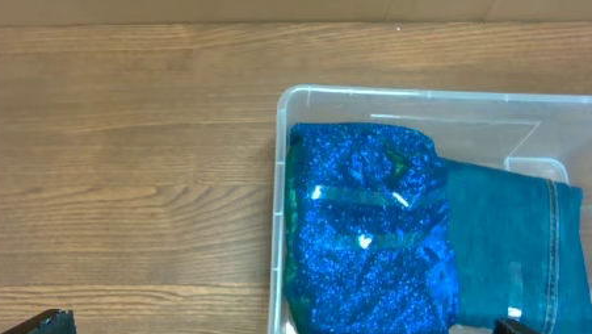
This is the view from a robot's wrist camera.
- Which of the surface at (490,80) and the surface at (37,251) is at the front, depth-wise?
- The surface at (37,251).
- How far is the surface at (37,251) away from the surface at (148,21)? No need to be exact.
- 35 cm.
- Quick sanity check: the surface at (580,195) more than 80 cm out from the camera?
- No.
- Which has more distance from the camera: the surface at (415,222) or the surface at (148,21)?
- The surface at (148,21).
- Distance of the surface at (584,183) from the lens? No need to be exact.
- 52 cm.
- How far into the scene is the surface at (479,321), counting from the camera? No need to be exact.
- 43 cm.
- The surface at (479,321) and the surface at (490,80): distance? No need to be exact.
- 35 cm.
